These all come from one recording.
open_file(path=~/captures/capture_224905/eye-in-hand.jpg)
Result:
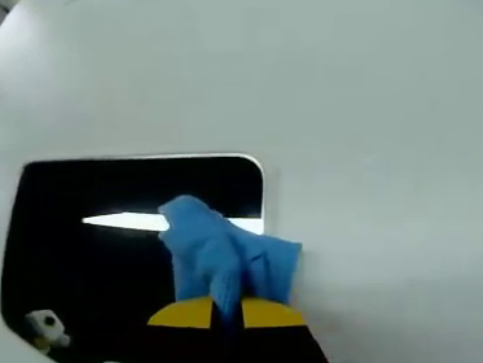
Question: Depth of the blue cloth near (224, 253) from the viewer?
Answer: Depth: 4.4 inches.

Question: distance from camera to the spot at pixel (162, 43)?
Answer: Maybe 8.3 inches.

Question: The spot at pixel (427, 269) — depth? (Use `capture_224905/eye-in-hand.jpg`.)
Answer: Around 4.6 inches.

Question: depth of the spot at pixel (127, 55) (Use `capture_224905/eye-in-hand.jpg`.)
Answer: The camera is 8.6 inches from the spot at pixel (127, 55).

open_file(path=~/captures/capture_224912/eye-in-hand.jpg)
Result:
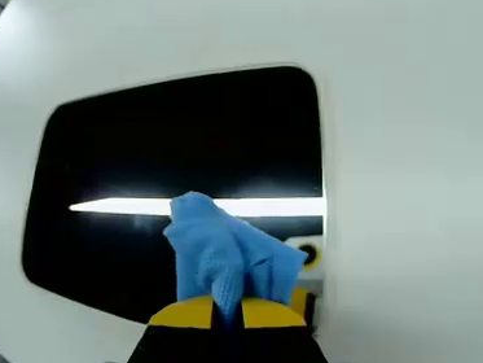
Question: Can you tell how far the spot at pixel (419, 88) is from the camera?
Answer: The depth is 5.5 inches.

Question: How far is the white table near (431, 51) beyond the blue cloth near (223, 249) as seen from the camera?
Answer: Close to 1.2 inches.

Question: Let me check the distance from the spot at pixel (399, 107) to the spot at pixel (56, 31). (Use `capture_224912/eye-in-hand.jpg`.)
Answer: About 15.6 inches.

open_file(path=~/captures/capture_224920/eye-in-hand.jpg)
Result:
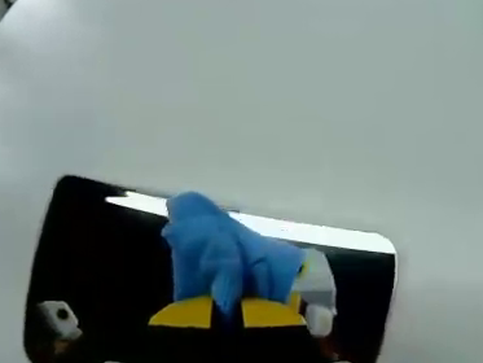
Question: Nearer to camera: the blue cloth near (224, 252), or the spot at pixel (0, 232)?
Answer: Looks like the blue cloth near (224, 252).

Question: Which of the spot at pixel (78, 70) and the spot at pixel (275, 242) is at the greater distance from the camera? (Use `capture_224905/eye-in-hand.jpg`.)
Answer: The spot at pixel (78, 70).

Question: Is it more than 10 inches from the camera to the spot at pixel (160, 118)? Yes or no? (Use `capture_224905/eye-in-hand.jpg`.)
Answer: no

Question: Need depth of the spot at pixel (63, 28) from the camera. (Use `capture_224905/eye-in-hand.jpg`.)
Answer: Estimated at 11.4 inches.

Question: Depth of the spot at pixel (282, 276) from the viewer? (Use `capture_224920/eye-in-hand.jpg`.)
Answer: Approximately 4.3 inches.

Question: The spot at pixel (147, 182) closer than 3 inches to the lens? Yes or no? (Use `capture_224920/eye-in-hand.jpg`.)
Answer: no

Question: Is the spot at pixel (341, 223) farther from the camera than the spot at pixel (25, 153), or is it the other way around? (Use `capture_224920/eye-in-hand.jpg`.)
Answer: I think the spot at pixel (25, 153).

